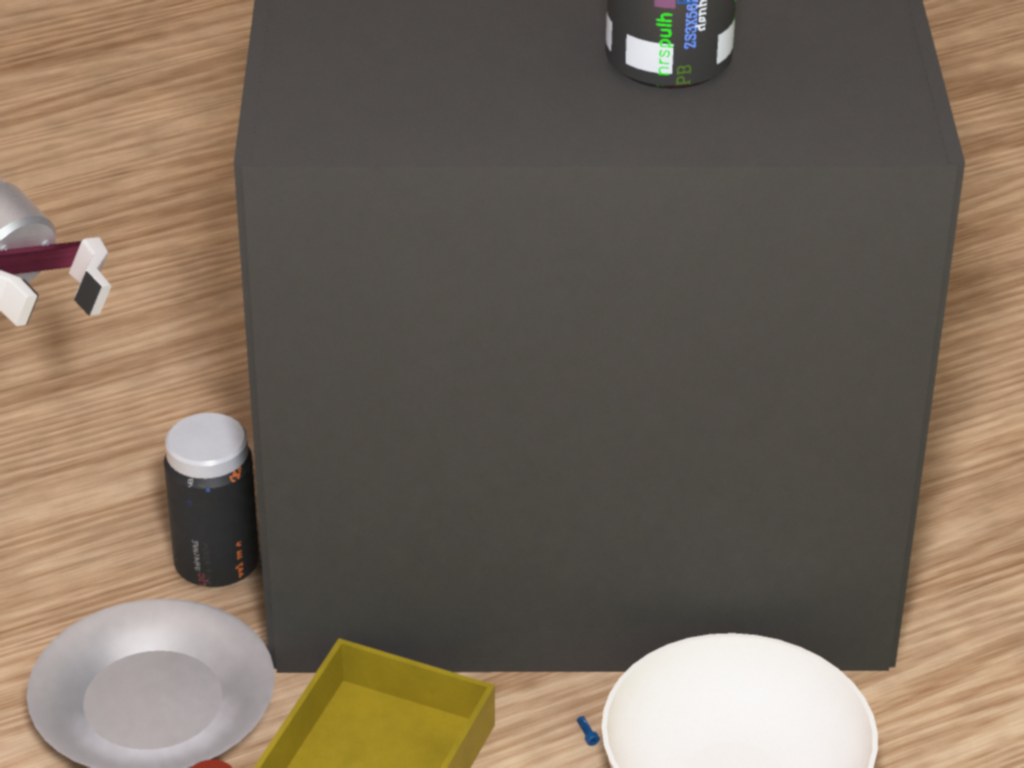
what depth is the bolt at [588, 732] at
5.6 ft
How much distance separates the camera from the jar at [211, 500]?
5.8 ft
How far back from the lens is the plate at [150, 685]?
5.7 ft
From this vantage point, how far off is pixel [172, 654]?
5.8 ft
